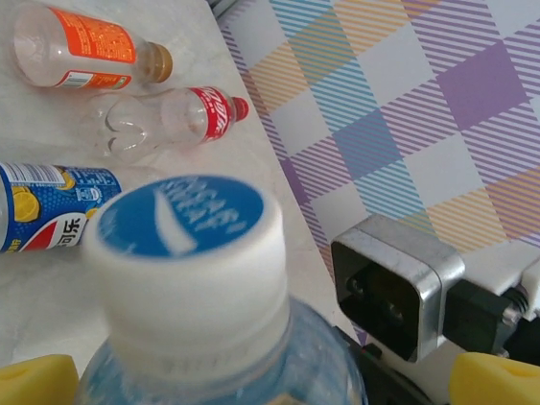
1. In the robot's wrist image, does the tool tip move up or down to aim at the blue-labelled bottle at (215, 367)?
up
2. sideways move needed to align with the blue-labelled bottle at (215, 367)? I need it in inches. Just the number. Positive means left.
+0.3
